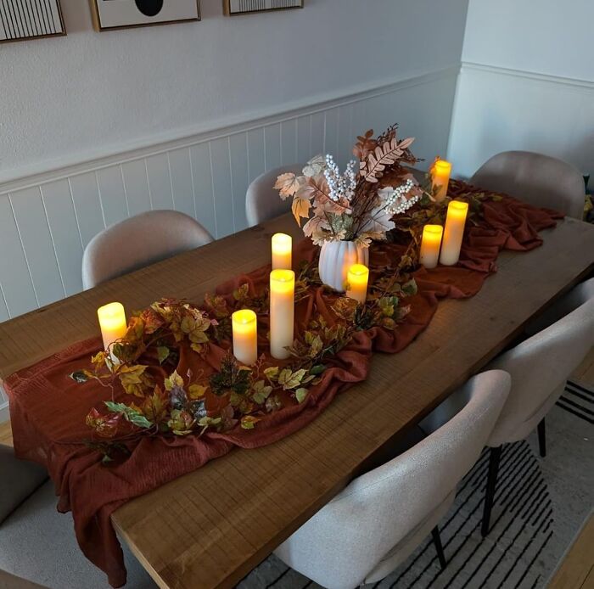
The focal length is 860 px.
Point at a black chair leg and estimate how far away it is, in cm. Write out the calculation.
Location: (490, 488)
Endpoints: (484, 536), (497, 447)
Span in the image = √((497 − 484)² + (536 − 447)²) = 90 px
Real span ≈ 26.8 cm
Distance = focal length × real span / span in the image = 860 × 26.8 / 90 = 256.1 cm
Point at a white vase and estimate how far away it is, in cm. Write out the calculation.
Location: (339, 261)
Endpoints: (322, 281), (355, 244)
Span in the image = √((355 − 322)² + (281 − 244)²) = 50 px
Real span ≈ 13.5 cm
Distance = focal length × real span / span in the image = 860 × 13.5 / 50 = 232.2 cm
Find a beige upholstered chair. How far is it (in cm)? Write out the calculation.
Location: (537, 385)
Endpoints: (481, 530), (590, 299)
Span in the image = √((590 − 481)² + (530 − 299)²) = 255 px
Real span ≈ 65.0 cm
Distance = focal length × real span / span in the image = 860 × 65.0 / 255 = 219.2 cm
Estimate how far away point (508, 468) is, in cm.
283.1
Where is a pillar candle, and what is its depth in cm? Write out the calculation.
Location: (282, 311)
Endpoints: (280, 359), (282, 270)
Span in the image = √((282 − 280)² + (359 − 270)²) = 89 px
Real span ≈ 21.6 cm
Distance = focal length × real span / span in the image = 860 × 21.6 / 89 = 208.7 cm
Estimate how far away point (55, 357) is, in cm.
211.7
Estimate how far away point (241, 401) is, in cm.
197.3
